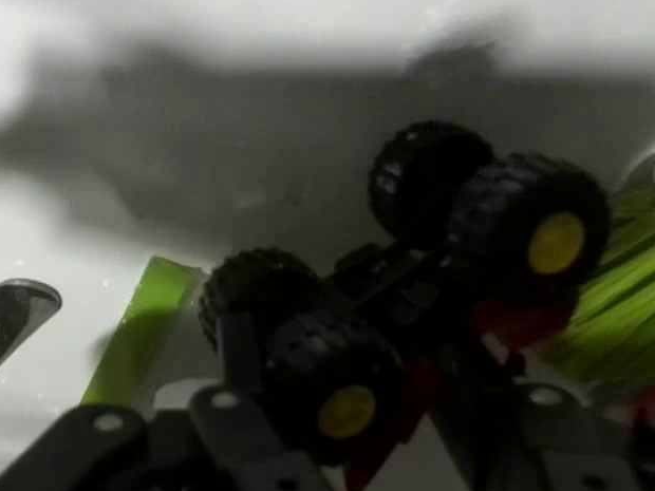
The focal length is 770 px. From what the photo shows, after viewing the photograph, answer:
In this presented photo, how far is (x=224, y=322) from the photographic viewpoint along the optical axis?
0.156m

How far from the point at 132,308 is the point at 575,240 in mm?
117

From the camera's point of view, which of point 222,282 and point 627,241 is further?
point 627,241

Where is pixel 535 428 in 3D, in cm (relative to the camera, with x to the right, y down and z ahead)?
(3.0, 2.7, 12.1)

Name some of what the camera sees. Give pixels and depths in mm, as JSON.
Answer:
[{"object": "car", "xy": [399, 285], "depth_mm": 171}, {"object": "machine", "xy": [518, 225], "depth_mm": 155}, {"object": "green strip", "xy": [137, 333], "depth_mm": 218}]

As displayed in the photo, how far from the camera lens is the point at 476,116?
19.8cm

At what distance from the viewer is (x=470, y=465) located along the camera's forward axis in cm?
14.6

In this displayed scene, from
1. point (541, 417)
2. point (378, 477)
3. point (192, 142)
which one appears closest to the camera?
point (541, 417)

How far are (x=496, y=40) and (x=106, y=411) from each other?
12.2 centimetres

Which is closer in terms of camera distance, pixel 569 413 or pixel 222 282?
pixel 569 413

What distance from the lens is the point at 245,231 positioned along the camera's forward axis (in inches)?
8.15

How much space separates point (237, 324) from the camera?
0.153 meters

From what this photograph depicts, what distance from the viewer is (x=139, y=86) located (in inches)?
6.69

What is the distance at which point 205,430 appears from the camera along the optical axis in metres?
0.115

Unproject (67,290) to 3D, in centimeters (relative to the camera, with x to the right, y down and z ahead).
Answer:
(-7.3, 1.3, 20.8)

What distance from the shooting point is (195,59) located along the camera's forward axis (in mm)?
169

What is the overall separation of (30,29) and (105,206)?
2.00 inches

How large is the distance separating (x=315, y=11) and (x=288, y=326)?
6.8 cm
